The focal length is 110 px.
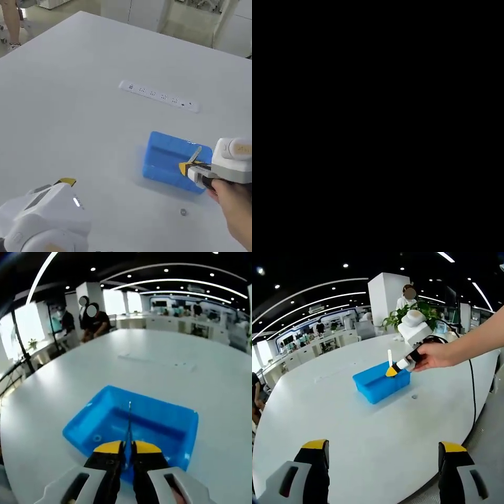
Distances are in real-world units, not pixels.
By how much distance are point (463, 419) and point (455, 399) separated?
0.078 metres

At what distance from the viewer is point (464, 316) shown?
3.801 m

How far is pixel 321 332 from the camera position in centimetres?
431.8

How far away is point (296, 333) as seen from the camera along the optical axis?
12.407 ft

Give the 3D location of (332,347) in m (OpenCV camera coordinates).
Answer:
(-1.883, -1.274, 4.214)

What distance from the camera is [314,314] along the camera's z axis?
12.947ft

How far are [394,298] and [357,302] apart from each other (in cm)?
299.3

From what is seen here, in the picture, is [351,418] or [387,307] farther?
[387,307]

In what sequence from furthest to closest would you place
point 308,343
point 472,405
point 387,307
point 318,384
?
1. point 308,343
2. point 387,307
3. point 318,384
4. point 472,405

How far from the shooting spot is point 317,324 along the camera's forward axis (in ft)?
13.661

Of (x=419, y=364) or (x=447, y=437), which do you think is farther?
(x=419, y=364)

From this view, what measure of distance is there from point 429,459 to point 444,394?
0.699 ft

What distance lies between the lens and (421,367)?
0.298 metres

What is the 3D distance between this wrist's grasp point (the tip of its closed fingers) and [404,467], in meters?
0.115

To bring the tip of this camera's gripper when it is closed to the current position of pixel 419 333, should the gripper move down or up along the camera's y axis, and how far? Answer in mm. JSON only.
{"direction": "up", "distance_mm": 170}

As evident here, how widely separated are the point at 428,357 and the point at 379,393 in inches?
6.63

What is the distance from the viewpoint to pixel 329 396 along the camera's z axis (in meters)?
0.386

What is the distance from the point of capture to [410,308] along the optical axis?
63.5cm

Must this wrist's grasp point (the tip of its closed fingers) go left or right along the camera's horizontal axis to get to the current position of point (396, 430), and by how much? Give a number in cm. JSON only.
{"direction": "right", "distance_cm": 3.1}

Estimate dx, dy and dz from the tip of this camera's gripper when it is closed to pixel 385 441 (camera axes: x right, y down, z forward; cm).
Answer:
(0.5, 6.9, 10.4)

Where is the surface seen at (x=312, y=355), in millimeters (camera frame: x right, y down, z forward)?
(-1514, -552, 2191)

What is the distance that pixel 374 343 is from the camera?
0.925m

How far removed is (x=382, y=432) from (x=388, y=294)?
3135 mm

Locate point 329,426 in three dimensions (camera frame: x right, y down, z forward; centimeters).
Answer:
(-13.8, 13.2, 26.7)

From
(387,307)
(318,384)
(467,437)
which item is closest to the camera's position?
(467,437)

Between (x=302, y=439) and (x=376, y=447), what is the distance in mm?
227

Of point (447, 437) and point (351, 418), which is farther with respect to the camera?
point (351, 418)
